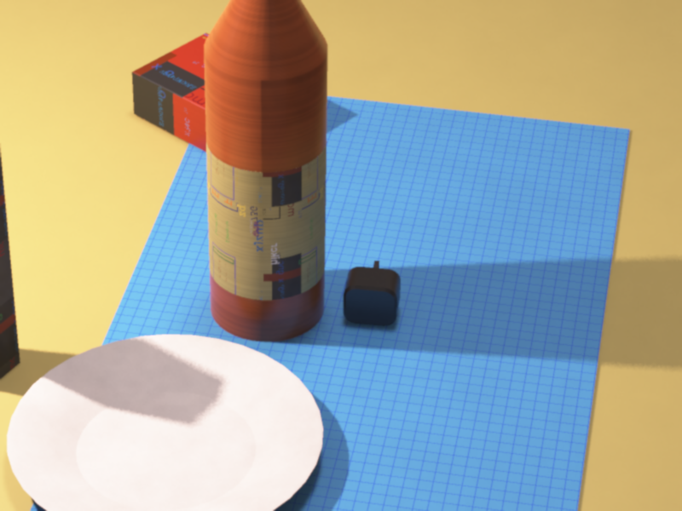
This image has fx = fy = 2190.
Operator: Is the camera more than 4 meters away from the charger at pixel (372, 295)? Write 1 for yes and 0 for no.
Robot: 0
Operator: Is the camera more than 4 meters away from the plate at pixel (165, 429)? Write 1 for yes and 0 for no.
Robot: 0
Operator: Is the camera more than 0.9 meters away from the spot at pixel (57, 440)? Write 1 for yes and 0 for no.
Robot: 1
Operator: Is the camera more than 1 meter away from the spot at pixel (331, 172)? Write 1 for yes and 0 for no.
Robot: 1
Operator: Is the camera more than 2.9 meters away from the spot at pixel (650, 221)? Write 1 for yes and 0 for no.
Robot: 0
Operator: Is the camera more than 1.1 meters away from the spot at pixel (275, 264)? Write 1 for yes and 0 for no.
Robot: 1
